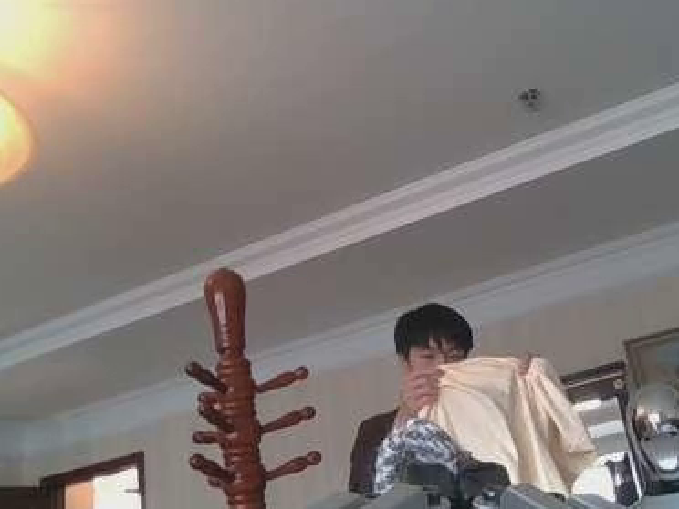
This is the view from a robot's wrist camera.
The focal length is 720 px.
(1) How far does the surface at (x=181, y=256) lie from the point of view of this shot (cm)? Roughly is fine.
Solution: 341
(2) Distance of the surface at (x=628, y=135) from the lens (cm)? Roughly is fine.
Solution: 269
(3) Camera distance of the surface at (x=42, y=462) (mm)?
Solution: 5198
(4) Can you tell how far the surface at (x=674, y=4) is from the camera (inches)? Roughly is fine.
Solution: 87
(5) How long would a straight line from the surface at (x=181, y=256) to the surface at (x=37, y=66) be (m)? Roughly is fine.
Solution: 1.33
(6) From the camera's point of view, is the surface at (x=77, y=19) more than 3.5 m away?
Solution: no
